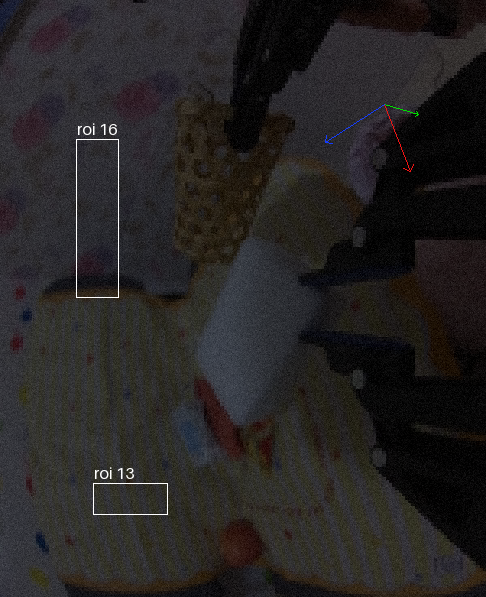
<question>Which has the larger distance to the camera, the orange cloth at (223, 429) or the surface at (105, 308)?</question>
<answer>the surface at (105, 308)</answer>
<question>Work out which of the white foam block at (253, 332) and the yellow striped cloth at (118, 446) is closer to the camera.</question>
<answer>the white foam block</answer>
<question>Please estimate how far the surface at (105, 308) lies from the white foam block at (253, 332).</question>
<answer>approx. 43.5 centimetres</answer>
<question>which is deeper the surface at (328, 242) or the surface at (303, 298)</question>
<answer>the surface at (328, 242)</answer>
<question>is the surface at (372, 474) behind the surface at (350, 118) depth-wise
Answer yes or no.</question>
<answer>no</answer>
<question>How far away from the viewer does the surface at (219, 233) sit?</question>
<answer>approx. 19.9 centimetres</answer>
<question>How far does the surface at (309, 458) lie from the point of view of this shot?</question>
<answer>approx. 22.3 centimetres</answer>
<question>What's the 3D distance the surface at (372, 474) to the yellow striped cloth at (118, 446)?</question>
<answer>approx. 35.5 centimetres</answer>
